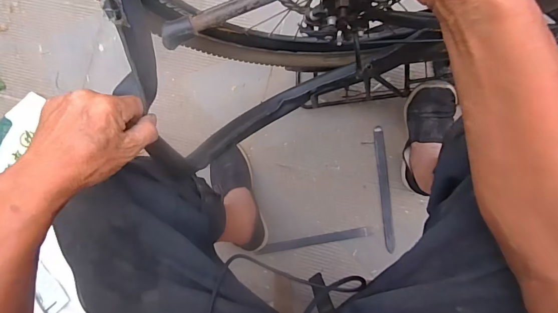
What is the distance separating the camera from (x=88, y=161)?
0.291 meters

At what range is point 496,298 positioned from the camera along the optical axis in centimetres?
32.6

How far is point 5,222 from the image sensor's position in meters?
0.257

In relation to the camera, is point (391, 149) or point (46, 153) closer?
point (46, 153)

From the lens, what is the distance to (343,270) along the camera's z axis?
79.9 cm

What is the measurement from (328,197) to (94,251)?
56.4 centimetres

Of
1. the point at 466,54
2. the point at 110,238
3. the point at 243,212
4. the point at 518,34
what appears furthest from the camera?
the point at 243,212

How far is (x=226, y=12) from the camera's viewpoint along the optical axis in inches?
11.60

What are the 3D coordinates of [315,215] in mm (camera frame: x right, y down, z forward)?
(89, 144, 831)

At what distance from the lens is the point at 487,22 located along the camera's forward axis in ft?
0.694

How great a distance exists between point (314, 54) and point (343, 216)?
0.388 meters

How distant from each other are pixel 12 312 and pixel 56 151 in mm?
128

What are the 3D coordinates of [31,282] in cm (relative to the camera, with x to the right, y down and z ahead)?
(-20.8, 10.6, 28.5)

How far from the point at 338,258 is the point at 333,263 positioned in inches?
0.69

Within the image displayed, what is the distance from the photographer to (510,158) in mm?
243

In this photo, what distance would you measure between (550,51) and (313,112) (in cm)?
62.9

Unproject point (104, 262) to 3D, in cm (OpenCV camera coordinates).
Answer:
(-19.0, 11.5, 37.0)

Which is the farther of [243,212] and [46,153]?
[243,212]

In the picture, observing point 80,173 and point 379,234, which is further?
point 379,234

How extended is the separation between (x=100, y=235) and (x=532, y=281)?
0.399 m

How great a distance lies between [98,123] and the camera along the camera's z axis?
0.970 feet

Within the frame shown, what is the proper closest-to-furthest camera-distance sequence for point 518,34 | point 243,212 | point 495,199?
point 518,34 → point 495,199 → point 243,212

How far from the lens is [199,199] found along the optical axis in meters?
0.516
